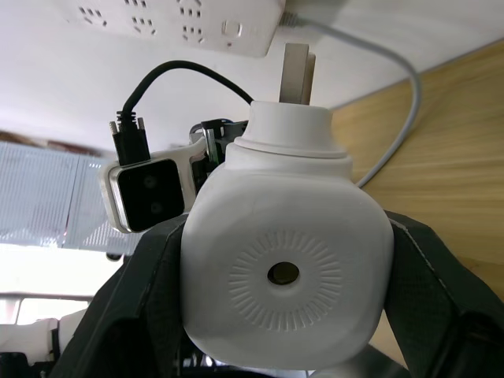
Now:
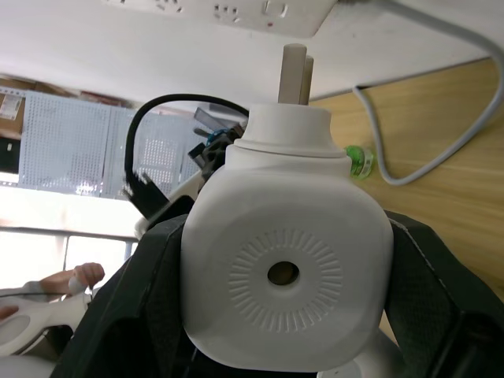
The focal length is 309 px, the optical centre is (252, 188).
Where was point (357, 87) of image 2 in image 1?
hidden
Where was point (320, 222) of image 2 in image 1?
moved
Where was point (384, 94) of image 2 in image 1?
[334, 118]
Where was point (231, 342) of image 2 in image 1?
moved
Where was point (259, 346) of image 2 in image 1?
moved
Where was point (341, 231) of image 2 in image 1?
moved
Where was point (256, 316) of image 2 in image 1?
moved
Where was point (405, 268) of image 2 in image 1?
on the gripper
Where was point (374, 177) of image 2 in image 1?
hidden
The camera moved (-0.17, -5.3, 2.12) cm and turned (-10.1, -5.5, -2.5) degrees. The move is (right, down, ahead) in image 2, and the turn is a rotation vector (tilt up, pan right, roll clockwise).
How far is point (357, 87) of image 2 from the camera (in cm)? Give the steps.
Same point in image 1: hidden, so can't triangulate
Estimated depth ≈ 46.2 cm
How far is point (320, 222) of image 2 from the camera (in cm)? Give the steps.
Same point in image 1: it moved, so can't triangulate
Estimated depth ≈ 7.7 cm
